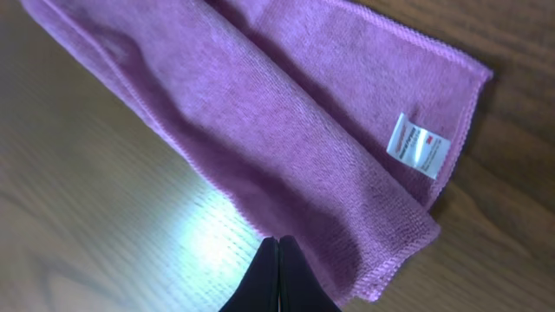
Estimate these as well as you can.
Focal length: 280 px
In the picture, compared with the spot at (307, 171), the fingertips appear lower.
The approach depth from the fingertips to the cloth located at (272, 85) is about 8.4 cm.
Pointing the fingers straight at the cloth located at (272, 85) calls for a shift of 0.2 cm to the left and 4.2 cm up.
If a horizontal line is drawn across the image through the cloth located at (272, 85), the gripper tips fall below it.
